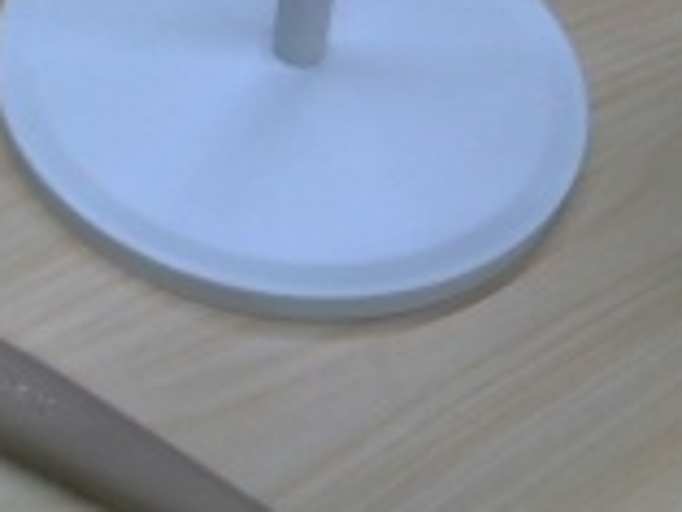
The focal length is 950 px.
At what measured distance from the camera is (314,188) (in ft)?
0.97

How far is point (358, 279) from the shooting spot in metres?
0.28

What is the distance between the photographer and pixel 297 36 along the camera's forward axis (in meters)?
0.32

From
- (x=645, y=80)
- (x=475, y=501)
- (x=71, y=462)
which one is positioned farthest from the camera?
(x=645, y=80)

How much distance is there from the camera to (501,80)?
341 millimetres

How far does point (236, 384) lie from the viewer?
0.870 ft

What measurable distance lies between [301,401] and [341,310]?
0.03 metres

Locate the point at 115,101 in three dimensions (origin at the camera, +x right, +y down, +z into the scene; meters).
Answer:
(-0.074, -0.051, 0.302)

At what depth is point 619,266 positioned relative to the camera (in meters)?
0.31

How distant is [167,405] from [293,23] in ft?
0.45

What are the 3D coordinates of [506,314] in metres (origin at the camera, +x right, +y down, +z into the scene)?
(0.050, 0.017, 0.295)

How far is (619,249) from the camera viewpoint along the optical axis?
319mm

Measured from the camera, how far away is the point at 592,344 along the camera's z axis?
0.29 m

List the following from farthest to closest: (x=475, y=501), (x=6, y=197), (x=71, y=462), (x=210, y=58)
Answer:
(x=210, y=58)
(x=6, y=197)
(x=475, y=501)
(x=71, y=462)

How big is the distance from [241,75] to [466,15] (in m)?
0.10

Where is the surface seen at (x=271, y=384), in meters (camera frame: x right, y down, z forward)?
(-0.020, 0.036, 0.267)

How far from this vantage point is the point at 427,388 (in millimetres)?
276

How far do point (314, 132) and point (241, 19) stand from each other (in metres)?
0.06

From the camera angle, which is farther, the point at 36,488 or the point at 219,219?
the point at 219,219

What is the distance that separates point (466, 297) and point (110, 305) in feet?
0.35

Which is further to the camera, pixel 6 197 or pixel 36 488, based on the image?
pixel 6 197

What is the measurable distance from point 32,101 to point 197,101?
54 mm

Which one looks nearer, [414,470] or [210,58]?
[414,470]
